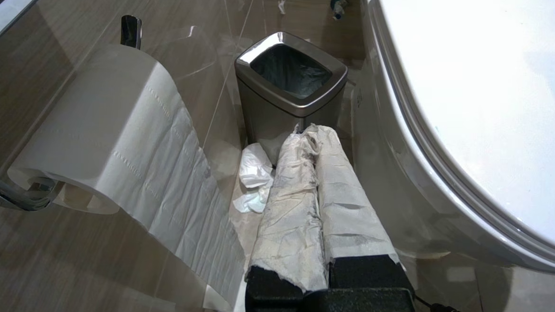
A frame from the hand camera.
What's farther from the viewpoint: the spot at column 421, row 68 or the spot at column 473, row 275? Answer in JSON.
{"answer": "spot at column 473, row 275"}
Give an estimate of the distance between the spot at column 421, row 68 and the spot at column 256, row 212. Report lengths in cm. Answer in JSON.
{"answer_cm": 52.7}
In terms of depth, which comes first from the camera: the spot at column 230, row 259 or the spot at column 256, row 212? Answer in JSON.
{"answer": "spot at column 230, row 259"}
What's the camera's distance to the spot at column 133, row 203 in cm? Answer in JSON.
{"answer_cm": 20.2}
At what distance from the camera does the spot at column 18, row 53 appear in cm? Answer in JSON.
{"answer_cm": 21.2}
